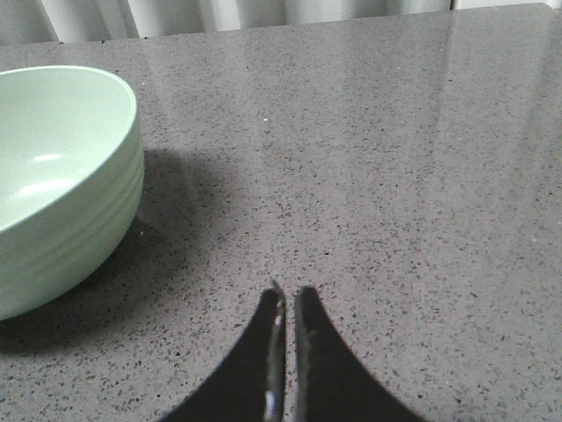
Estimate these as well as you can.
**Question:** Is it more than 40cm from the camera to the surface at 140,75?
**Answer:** yes

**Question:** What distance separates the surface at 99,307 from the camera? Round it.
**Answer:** 27cm

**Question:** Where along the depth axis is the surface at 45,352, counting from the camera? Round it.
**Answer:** 25cm

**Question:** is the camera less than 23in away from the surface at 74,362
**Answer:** yes

